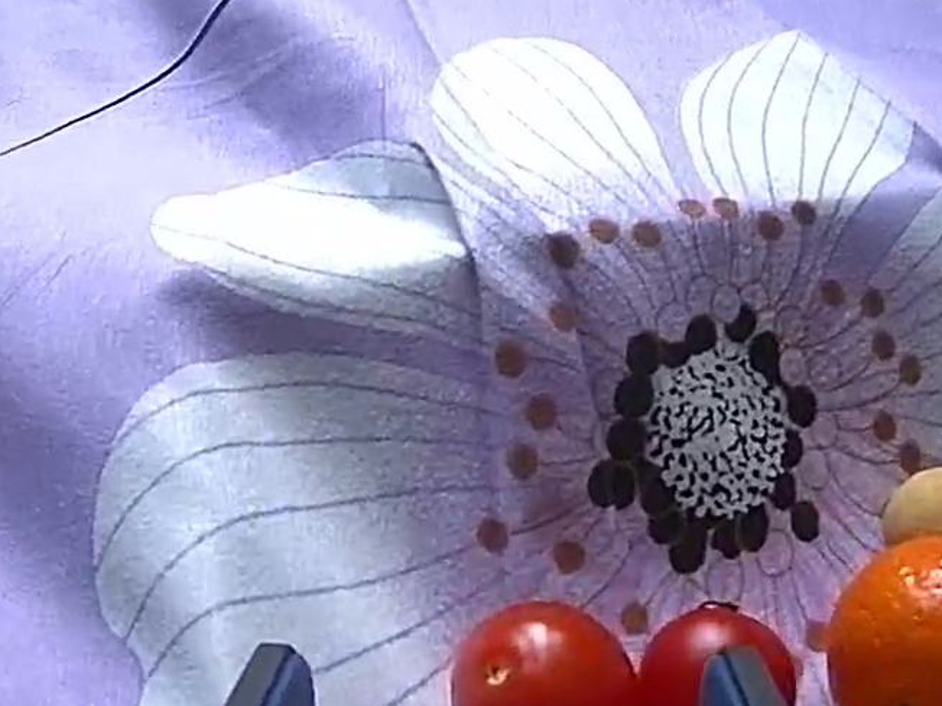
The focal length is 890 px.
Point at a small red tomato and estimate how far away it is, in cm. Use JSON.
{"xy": [546, 687], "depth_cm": 12.5}
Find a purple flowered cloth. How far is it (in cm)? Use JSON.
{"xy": [338, 231], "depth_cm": 16.3}
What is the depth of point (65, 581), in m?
0.13
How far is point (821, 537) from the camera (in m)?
0.17
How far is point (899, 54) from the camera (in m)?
0.26
